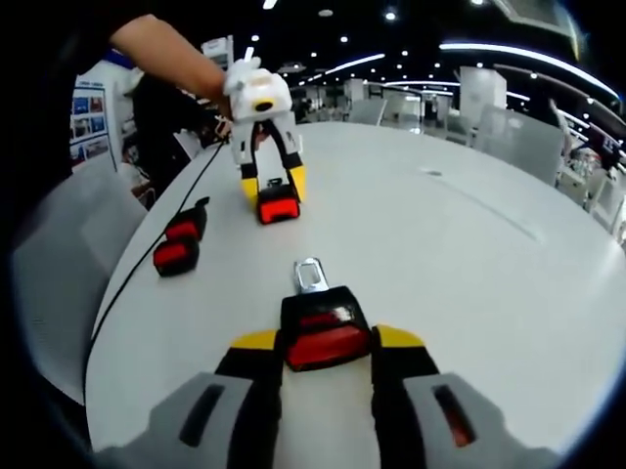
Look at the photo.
Measured from the camera, the farther of the spot at 311,343 and the spot at 201,202 is the spot at 201,202.
Taking depth into account, the spot at 305,247 and the spot at 311,343 are 11.7 centimeters apart.
Of the pair the spot at 447,132 and the spot at 453,90, the one farther out is the spot at 453,90.
The z-distance from the camera to the spot at 308,375 is 10.5 centimeters.
The spot at 247,100 is at a depth of 17.7 centimeters.
